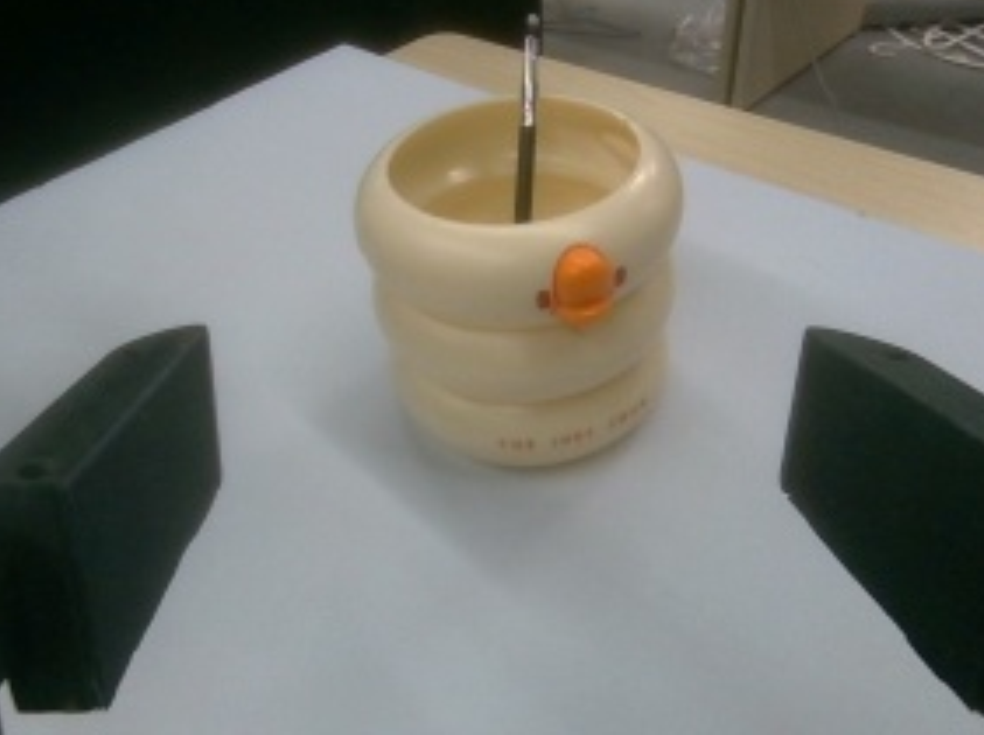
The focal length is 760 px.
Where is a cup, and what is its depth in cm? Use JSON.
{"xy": [520, 306], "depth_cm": 21.0}
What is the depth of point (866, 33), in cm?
201.0
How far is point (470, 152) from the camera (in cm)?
27.7
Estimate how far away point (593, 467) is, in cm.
26.4
